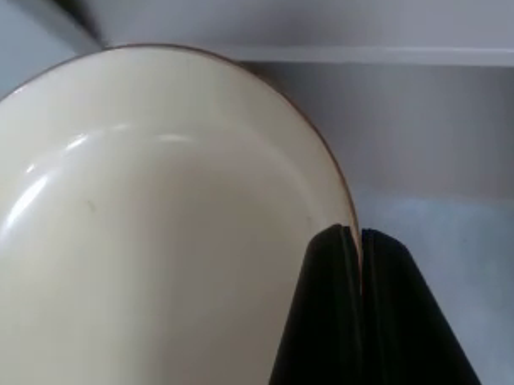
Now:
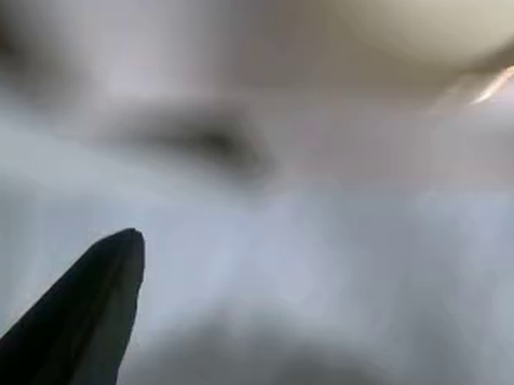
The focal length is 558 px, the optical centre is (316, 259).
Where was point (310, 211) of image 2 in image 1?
hidden
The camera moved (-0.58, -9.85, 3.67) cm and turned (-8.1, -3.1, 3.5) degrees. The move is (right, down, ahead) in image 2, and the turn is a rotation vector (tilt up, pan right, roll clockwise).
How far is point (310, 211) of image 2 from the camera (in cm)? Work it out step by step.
Match in image 1: hidden, so can't triangulate
Depth ≈ 70.9 cm
